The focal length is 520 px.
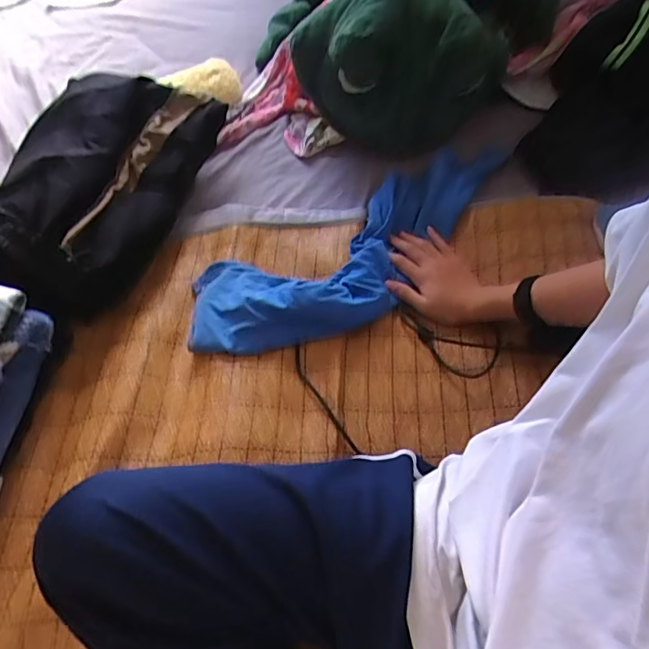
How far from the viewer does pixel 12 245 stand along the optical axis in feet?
2.097

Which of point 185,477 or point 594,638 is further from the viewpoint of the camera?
point 185,477

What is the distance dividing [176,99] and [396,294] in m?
0.489

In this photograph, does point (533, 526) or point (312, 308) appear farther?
point (312, 308)

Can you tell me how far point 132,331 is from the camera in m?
0.705

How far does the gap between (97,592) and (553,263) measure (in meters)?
0.671

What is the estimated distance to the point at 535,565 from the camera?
0.364 metres

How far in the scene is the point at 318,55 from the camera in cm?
83.3

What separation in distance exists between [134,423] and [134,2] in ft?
3.540

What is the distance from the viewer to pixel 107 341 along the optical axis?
70.2cm

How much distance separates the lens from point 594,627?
0.321m

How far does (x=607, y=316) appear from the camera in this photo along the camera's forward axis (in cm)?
41.1

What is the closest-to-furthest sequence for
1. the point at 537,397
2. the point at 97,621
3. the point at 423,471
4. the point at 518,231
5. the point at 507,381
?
the point at 97,621
the point at 537,397
the point at 423,471
the point at 507,381
the point at 518,231

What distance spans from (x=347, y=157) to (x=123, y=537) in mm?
722

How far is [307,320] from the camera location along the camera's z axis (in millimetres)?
687

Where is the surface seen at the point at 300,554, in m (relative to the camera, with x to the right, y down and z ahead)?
(-0.021, 0.198, 0.448)

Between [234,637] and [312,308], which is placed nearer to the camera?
[234,637]

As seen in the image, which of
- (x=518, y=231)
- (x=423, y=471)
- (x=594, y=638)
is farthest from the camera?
(x=518, y=231)

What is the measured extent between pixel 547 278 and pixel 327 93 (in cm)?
49.6

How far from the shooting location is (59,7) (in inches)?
47.56

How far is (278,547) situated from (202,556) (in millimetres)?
63

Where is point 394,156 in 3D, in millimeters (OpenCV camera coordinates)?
(124, -300, 929)

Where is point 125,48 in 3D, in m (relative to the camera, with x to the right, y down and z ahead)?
(-0.438, -0.607, 1.146)
